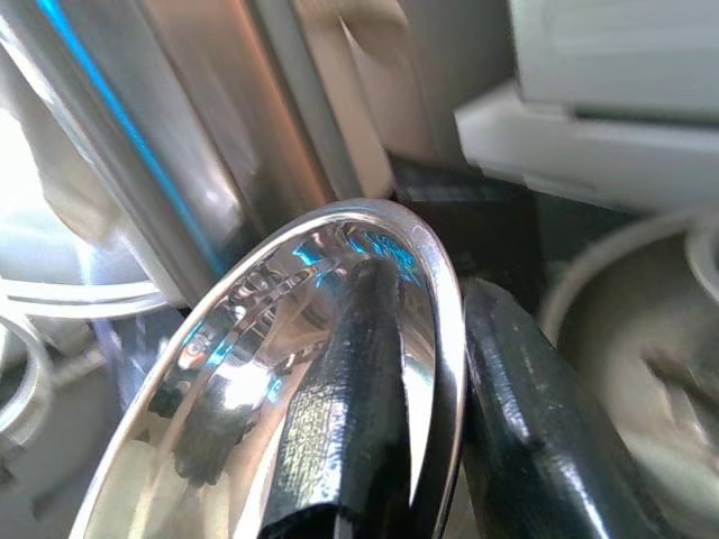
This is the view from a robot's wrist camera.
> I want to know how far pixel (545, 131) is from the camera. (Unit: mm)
393 mm
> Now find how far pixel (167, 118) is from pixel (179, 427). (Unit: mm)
124 mm
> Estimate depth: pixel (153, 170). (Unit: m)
0.199 m
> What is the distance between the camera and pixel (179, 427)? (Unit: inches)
6.5 in
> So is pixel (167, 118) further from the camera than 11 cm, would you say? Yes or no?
Yes
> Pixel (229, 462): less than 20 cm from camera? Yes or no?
Yes
